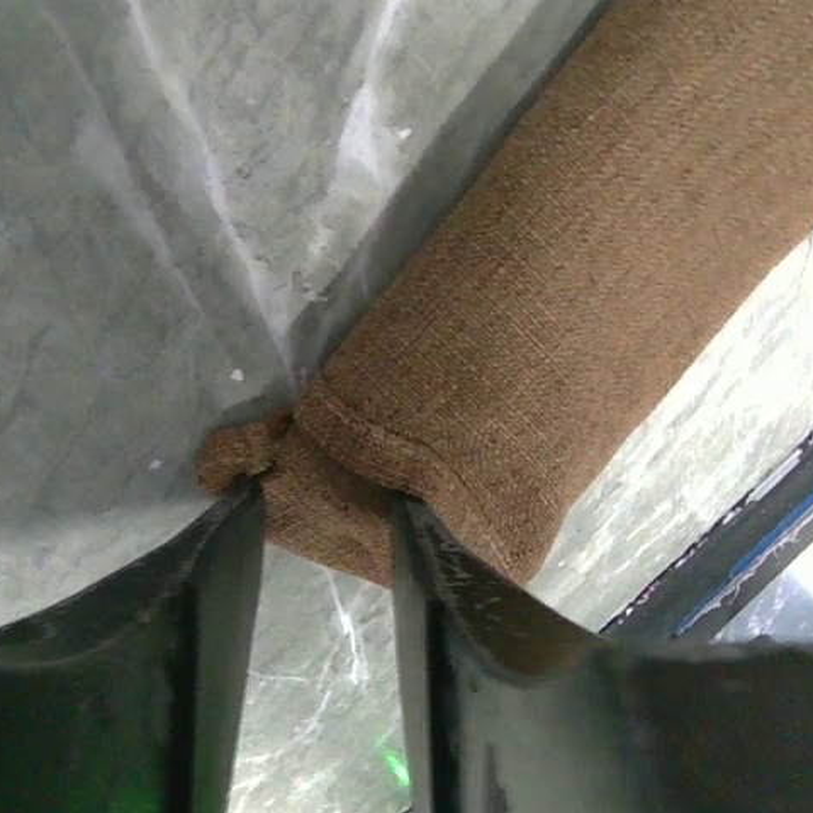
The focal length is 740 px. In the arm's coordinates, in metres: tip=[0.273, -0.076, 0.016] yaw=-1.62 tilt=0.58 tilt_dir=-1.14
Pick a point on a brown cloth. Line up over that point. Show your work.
Brown cloth: at (722, 111)
Spot straight below the gripper: (322, 497)
Gap right in the image ≈ 0.077 m
Gap up in the image ≈ 0.069 m
Image right, in the arm's axes = (cos(yaw), sin(yaw)) = (cos(-1.62), sin(-1.62)) = (-0.049, -0.999)
Image up, in the arm's axes = (-sin(yaw), cos(yaw)) = (0.999, -0.049)
Move = gap right × image right + gap up × image up = 0.077 × (-0.049, -0.999) + 0.069 × (0.999, -0.049) = (0.065, -0.080) m
Target = tip + move = (0.273, -0.076) + (0.065, -0.080) = (0.338, -0.156) m
Distance to move = √(0.065² + (-0.080)²) = 0.103 m
Lined up already (within 0.02 m)? 0.103 ≥ 0.02, so no
